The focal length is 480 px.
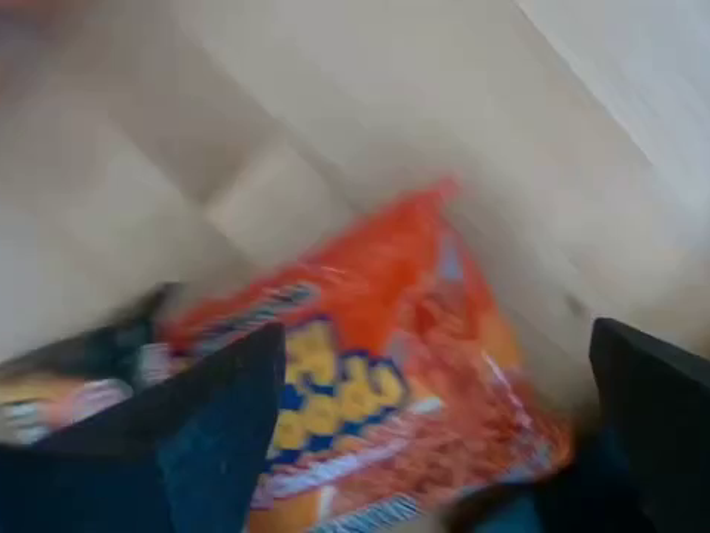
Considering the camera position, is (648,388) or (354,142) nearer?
(648,388)

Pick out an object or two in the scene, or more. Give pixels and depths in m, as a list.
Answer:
- orange-red loose packet (361,369): 0.162 m

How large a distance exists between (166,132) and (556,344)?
18.1 centimetres

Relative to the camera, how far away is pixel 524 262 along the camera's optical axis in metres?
0.188

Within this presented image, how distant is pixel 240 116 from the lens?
0.196 m

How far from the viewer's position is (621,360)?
0.090 metres

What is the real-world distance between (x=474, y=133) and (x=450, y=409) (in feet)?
0.341

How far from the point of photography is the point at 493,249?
0.621 feet

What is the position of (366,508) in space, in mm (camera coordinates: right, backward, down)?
(4, -171, 86)

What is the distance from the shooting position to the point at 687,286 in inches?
7.09

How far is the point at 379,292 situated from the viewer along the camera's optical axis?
0.526ft

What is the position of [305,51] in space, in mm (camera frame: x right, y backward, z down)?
(-19, -189, -84)

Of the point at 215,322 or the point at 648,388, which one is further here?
the point at 215,322

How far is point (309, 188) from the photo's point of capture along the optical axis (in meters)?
0.197

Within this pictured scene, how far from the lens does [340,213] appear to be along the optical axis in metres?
0.196

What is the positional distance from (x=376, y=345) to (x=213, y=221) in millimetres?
90
